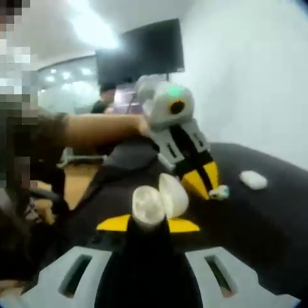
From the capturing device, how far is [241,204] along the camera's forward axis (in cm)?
15.7

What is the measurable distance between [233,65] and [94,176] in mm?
979

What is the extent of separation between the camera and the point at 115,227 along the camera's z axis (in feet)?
0.27

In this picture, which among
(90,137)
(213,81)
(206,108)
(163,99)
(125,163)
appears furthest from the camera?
(206,108)

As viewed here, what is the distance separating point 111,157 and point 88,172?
6.439 feet

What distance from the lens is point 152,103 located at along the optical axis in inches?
7.10

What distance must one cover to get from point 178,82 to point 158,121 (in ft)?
5.82

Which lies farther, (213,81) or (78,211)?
(213,81)

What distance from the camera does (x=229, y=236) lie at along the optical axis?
0.341ft

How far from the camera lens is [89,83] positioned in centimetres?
217.5

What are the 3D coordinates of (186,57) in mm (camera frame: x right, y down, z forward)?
(402, -1136, 1273)

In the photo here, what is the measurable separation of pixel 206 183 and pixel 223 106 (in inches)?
35.17

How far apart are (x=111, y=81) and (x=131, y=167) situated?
75.3cm

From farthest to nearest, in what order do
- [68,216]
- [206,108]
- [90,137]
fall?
1. [206,108]
2. [90,137]
3. [68,216]

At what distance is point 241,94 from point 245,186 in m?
0.71

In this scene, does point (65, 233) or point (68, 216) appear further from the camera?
point (68, 216)

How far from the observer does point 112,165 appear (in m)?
0.32

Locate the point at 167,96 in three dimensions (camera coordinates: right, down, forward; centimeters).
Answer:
(1.9, -7.6, 16.6)

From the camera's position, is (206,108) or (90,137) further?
(206,108)

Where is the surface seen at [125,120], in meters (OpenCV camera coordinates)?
(-0.062, -0.074, 0.286)

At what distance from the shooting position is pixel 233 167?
0.32 metres

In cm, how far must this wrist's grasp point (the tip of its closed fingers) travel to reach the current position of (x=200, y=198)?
8.3

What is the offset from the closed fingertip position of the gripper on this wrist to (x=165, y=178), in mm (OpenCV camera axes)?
(5, -32, 1)

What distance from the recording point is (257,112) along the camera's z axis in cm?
54.7

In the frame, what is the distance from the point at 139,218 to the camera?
0.10 meters

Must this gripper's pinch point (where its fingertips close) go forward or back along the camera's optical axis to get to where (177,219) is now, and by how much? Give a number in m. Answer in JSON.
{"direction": "back", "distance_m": 0.024}

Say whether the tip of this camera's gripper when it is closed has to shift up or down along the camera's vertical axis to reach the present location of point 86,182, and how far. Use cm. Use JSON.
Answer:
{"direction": "down", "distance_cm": 34.9}
